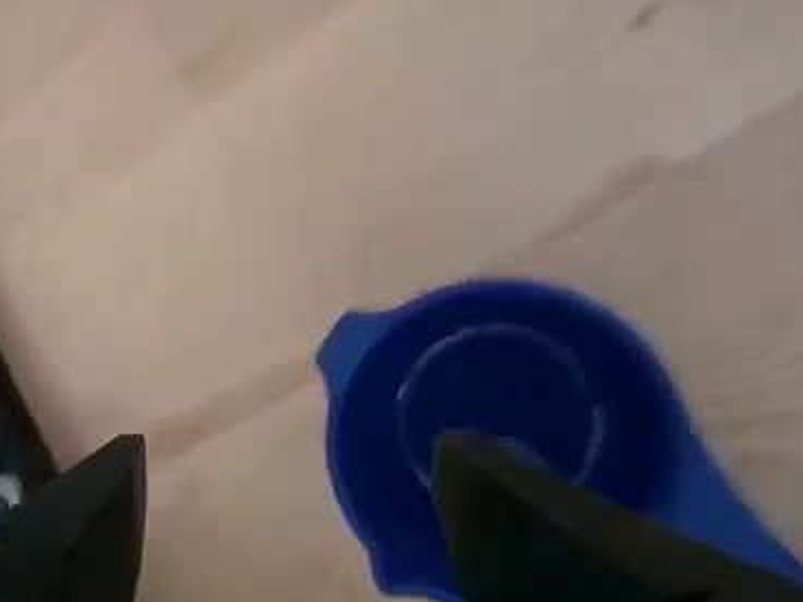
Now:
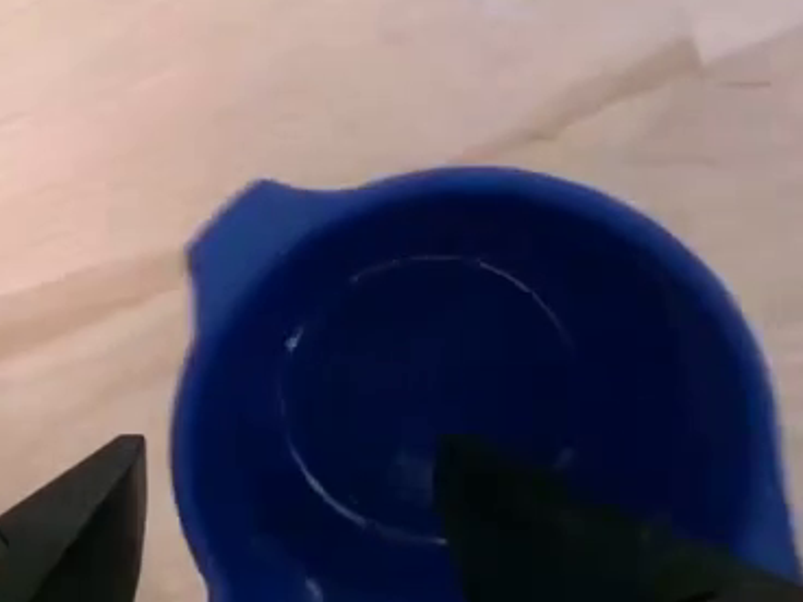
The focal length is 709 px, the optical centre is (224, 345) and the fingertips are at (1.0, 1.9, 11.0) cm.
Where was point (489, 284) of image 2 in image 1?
[519, 344]
